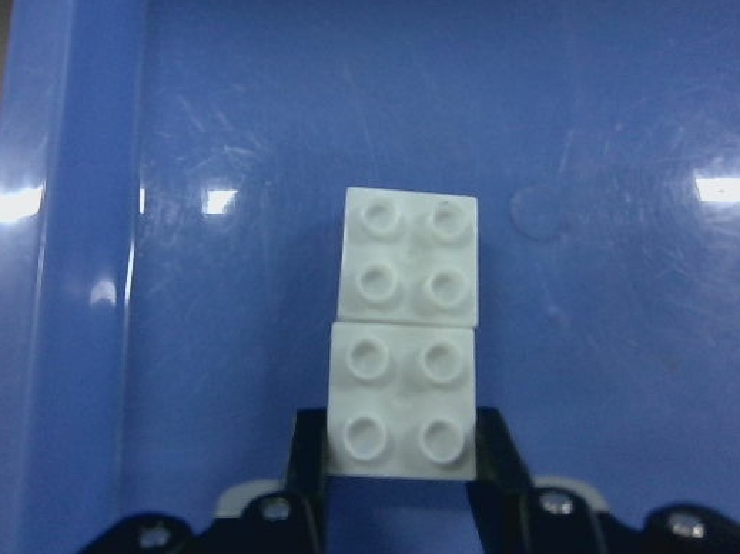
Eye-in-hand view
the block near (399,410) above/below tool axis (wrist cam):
up by 0.02 metres
